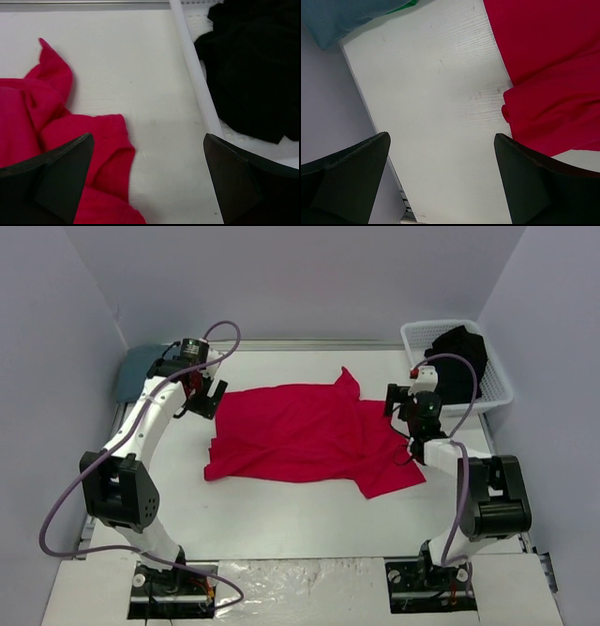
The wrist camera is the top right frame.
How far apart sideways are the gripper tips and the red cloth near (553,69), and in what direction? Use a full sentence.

The TCP must translate sideways to align with the red cloth near (553,69), by 14.0 cm right.

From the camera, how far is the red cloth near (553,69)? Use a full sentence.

Looking through the camera, the red cloth near (553,69) is about 23.1 cm away.

